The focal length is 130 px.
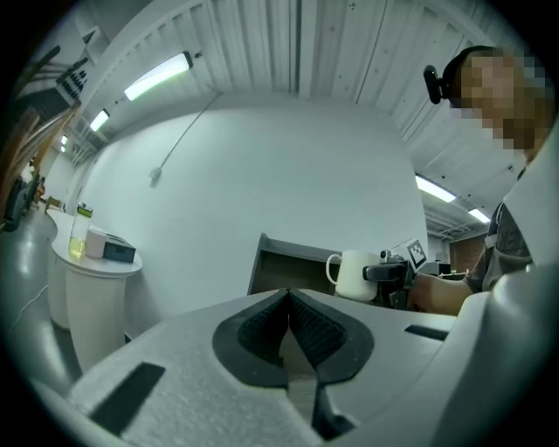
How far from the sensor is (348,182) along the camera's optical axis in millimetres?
695

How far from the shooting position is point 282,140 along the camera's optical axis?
799mm

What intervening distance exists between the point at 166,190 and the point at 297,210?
2.920 ft

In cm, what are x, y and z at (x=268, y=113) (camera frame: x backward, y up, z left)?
(-91.1, 92.2, 11.4)

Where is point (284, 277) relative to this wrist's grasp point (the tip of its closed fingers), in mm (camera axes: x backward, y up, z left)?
(-443, -184, -1)

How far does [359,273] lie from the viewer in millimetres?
215

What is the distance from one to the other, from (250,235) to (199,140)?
909 mm

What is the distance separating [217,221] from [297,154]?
61.0 centimetres

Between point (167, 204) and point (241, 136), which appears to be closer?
point (167, 204)

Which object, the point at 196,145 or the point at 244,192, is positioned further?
the point at 196,145

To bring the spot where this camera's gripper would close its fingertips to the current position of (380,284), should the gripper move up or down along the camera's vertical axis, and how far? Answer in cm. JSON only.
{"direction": "down", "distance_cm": 7.5}

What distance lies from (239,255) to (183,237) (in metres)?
0.353

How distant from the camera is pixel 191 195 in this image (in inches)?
27.70

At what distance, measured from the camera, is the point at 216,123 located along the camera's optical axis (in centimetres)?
90.2

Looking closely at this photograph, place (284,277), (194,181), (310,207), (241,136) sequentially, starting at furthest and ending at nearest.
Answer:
(241,136)
(194,181)
(310,207)
(284,277)

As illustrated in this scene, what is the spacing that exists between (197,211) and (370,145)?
1254mm

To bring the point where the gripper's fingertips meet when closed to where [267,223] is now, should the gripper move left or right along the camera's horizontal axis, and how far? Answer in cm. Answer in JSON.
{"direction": "left", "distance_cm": 7.9}

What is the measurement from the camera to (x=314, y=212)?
0.648m

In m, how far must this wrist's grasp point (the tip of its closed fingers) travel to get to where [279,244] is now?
0.485

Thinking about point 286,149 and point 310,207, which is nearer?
point 310,207

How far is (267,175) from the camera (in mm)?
721

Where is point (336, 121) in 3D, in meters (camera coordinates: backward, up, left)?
(-0.868, 0.822, -0.439)

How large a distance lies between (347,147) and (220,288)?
1136 millimetres

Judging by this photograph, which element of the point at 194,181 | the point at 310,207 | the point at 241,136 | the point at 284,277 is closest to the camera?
the point at 284,277

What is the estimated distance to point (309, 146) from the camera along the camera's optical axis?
0.781m

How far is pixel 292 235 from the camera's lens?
61.9 centimetres

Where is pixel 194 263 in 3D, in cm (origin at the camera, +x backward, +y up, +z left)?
(-59.0, -20.6, 45.1)
